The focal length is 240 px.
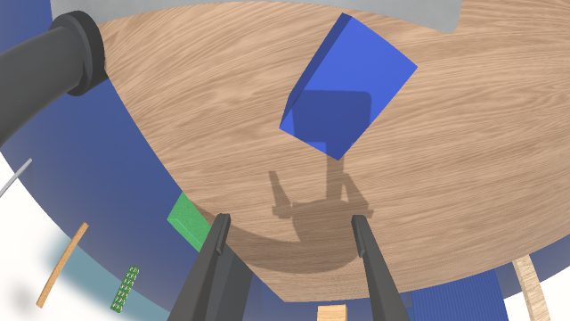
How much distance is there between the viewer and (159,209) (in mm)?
1463

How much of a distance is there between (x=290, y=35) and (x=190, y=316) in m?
0.164

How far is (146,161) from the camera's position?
118.3 cm

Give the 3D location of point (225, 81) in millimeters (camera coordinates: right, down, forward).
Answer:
(-46, -61, 173)

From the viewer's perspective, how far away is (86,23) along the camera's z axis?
13.3cm

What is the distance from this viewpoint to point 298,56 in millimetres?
154

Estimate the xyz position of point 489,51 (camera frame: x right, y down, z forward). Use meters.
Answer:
(0.158, -0.085, 0.120)

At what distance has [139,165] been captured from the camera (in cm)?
121.2

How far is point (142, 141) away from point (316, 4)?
1.238 meters

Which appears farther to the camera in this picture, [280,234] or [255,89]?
[280,234]

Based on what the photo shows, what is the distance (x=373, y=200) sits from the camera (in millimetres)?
230

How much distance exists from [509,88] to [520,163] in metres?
0.104

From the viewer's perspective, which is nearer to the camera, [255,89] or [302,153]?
[255,89]

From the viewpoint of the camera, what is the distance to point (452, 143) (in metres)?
0.176

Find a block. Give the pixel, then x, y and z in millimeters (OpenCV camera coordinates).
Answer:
(345,87), at (31, -37, 114)

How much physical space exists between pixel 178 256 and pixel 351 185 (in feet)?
7.092

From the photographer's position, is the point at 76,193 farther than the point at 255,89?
Yes

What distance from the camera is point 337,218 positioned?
255mm
